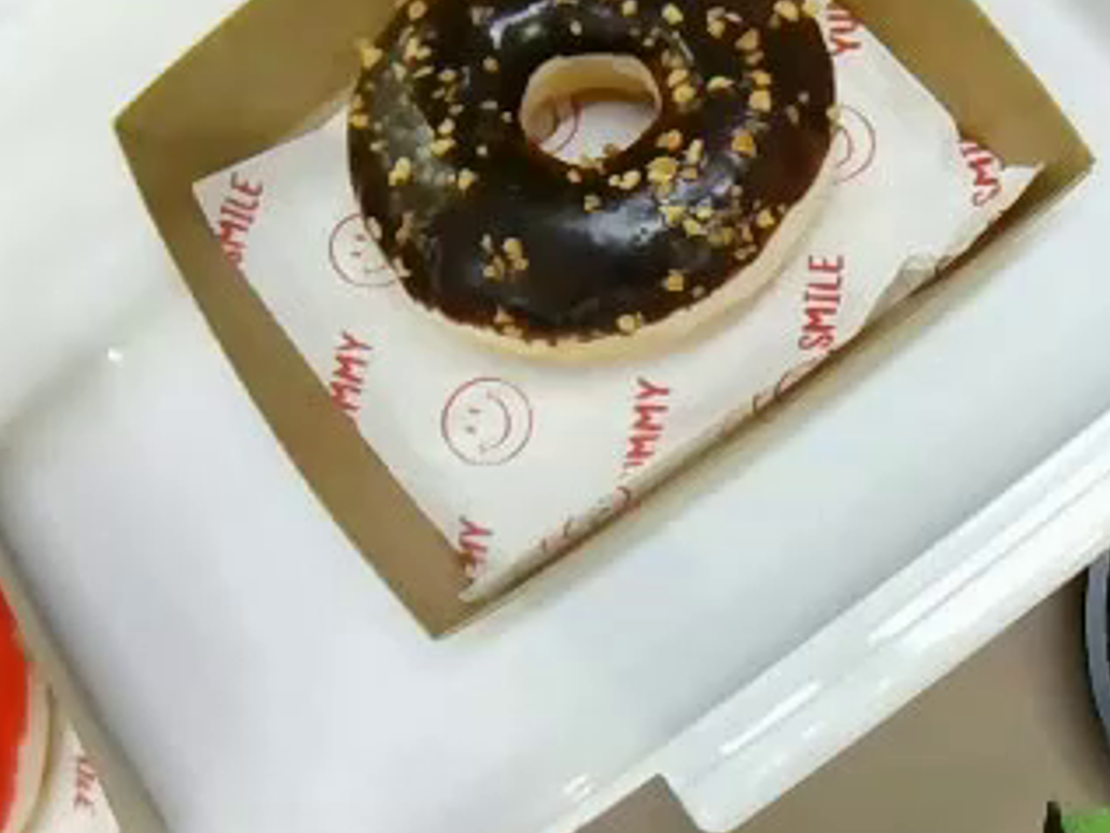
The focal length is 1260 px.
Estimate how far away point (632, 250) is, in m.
0.212
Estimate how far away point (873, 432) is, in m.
0.235
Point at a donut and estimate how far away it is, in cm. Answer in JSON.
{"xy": [537, 253], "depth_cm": 21.3}
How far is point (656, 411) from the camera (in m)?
0.243
